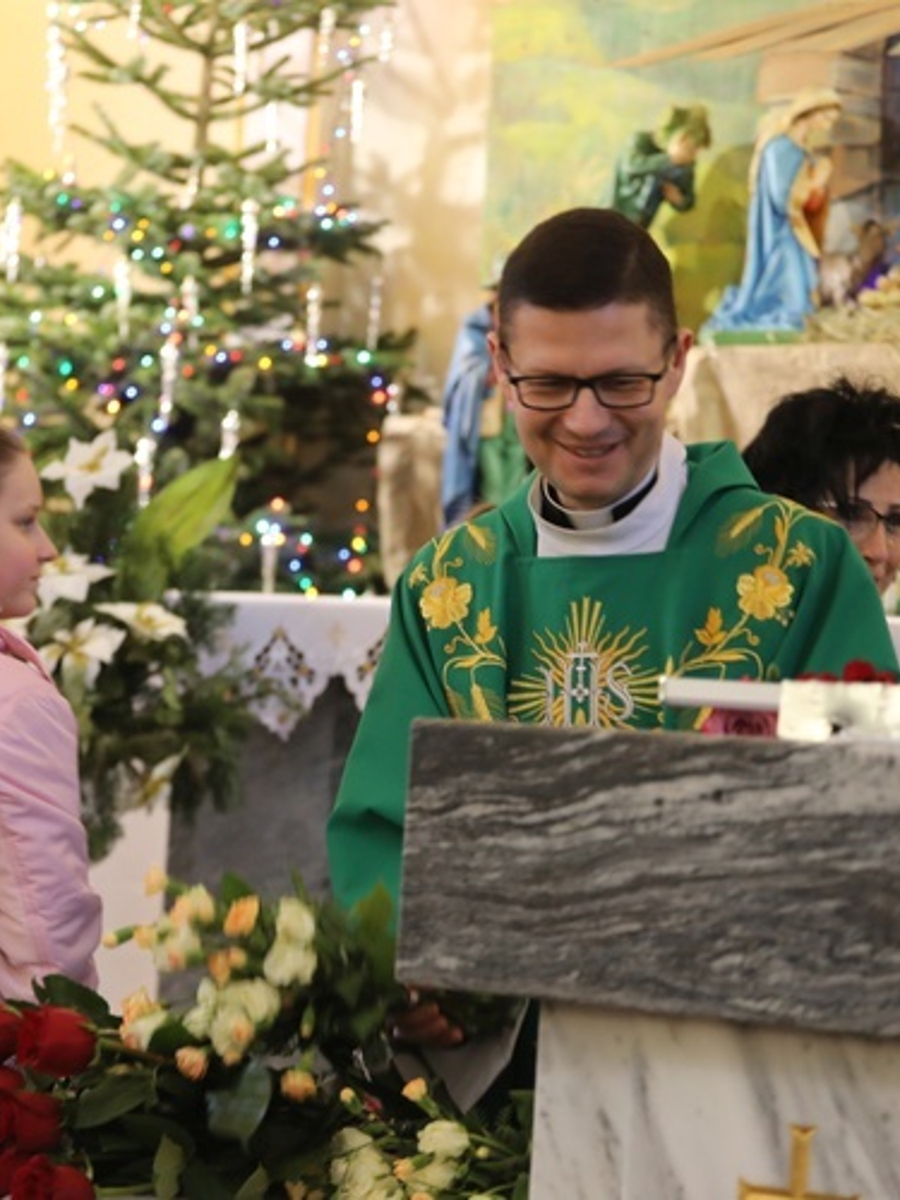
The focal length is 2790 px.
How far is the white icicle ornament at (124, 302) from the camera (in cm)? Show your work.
Endpoints: (122, 252), (122, 342)
Physical span ≈ 30.5 cm
Span in pixels = 342 − 252 = 90 px
Depth = focal length × physical span ÷ span in pixels = 2790 × 30.5 ÷ 90 = 945.5 cm
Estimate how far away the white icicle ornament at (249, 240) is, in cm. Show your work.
Endpoints: (250, 198), (249, 293)
Physical span ≈ 32.2 cm
Span in pixels = √((250 − 249)² + (293 − 198)²) = 95 px
Depth = focal length × physical span ÷ span in pixels = 2790 × 32.2 ÷ 95 = 945.7 cm
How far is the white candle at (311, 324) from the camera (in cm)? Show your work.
Endpoints: (314, 282), (311, 367)
Physical span ≈ 29.0 cm
Span in pixels = √((314 − 311)² + (367 − 282)²) = 85 px
Depth = focal length × physical span ÷ span in pixels = 2790 × 29.0 ÷ 85 = 951.9 cm
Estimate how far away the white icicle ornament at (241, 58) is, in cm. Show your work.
Endpoints: (240, 21), (240, 95)
Physical span ≈ 25.6 cm
Span in pixels = 95 − 21 = 74 px
Depth = focal length × physical span ÷ span in pixels = 2790 × 25.6 ÷ 74 = 965.2 cm
